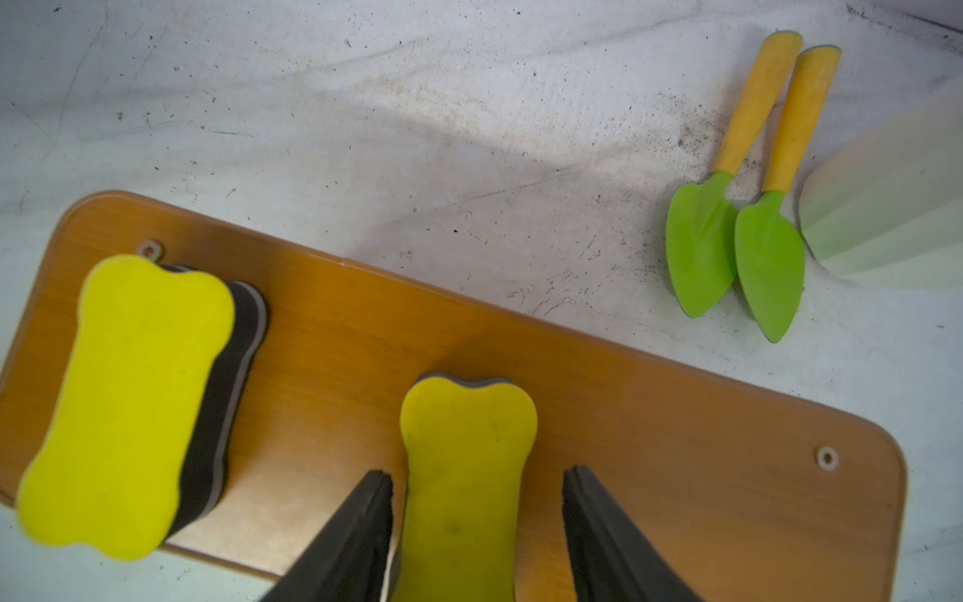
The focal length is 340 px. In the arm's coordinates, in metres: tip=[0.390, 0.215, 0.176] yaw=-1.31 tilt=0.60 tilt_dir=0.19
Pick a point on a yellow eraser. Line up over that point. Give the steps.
Yellow eraser: pixel (467, 427)
Where the gripper would land: (478, 487)
Offset right in the picture: about -0.003 m
Offset up in the picture: about 0.016 m
Picture right, in the arm's axes = (cos(yaw), sin(yaw)) = (cos(-1.31), sin(-1.31)) = (0.258, -0.966)
Picture up, in the arm's axes = (-sin(yaw), cos(yaw)) = (0.966, 0.258)
Move = offset right * picture right + offset up * picture up = -0.003 * (0.258, -0.966) + 0.016 * (0.966, 0.258) = (0.015, 0.007) m
Target = tip + move = (0.390, 0.215) + (0.015, 0.007) = (0.405, 0.222) m
Distance to move = sqrt(0.015^2 + 0.007^2) = 0.017 m
Lined up before the move (within 0.02 m)? 0.017 < 0.02, so yes
